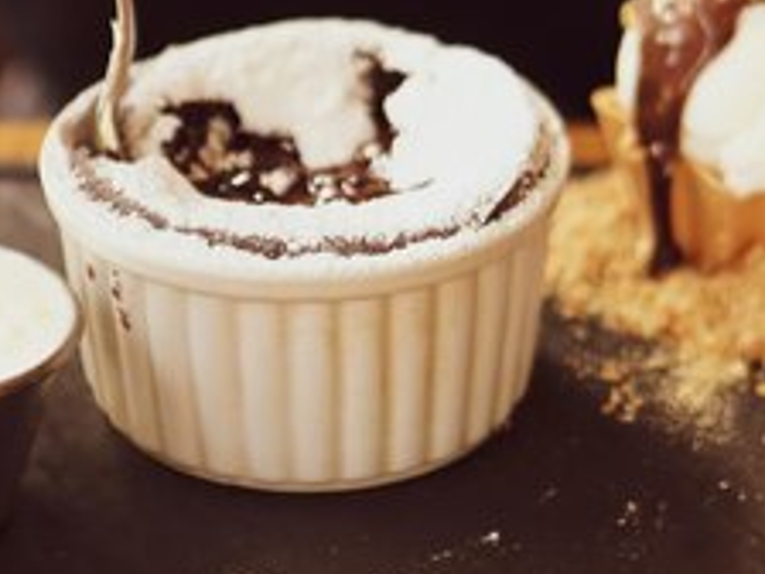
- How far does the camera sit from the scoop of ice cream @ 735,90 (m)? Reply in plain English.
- The scoop of ice cream @ 735,90 appears at a camera distance of 0.672 meters.
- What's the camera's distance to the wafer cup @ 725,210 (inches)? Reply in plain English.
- From the lens, the wafer cup @ 725,210 is about 26.6 inches away.
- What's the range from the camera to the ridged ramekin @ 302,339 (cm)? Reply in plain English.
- The ridged ramekin @ 302,339 sits 61.2 centimeters from the camera.
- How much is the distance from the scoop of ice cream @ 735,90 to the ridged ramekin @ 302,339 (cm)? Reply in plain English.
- The estimated distance from the ridged ramekin @ 302,339 to the scoop of ice cream @ 735,90 is 11.1 centimeters.
